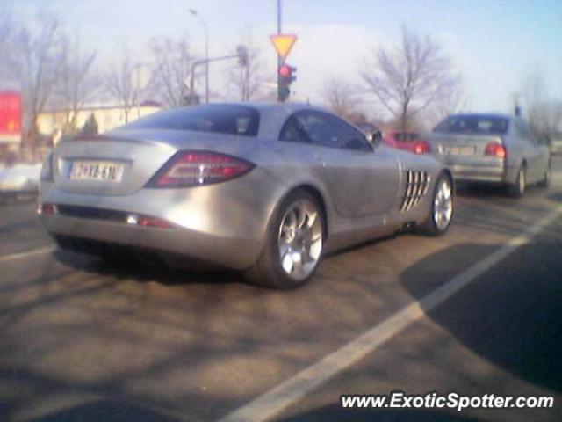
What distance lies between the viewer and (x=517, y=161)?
1079cm

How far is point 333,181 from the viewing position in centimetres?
492

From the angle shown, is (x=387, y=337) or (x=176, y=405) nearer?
(x=176, y=405)

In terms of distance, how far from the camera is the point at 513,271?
17.5 ft

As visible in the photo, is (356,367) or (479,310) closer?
(356,367)

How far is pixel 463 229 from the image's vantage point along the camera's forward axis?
7602 mm

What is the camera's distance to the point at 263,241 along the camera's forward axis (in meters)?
4.17

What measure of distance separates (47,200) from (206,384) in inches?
82.8

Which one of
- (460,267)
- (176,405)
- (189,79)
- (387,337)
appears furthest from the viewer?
(189,79)

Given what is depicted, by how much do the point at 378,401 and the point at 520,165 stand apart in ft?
29.7

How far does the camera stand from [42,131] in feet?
103

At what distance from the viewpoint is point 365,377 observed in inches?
121

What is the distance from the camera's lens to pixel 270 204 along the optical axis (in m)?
4.21

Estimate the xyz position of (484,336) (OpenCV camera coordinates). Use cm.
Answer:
(117, 72, 367)

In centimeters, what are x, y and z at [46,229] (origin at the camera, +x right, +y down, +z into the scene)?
(-164, 13, 445)

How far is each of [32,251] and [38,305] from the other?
1.83m

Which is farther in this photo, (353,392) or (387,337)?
(387,337)

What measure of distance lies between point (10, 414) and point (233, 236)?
173 cm

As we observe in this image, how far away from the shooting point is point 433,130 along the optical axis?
38.0 feet

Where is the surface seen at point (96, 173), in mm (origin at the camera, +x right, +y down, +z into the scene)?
(-1209, -244, 4160)

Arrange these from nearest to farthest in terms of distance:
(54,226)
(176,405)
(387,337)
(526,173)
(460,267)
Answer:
(176,405)
(387,337)
(54,226)
(460,267)
(526,173)

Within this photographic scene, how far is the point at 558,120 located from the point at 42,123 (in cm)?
3208

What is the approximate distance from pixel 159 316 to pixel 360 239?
2065 mm
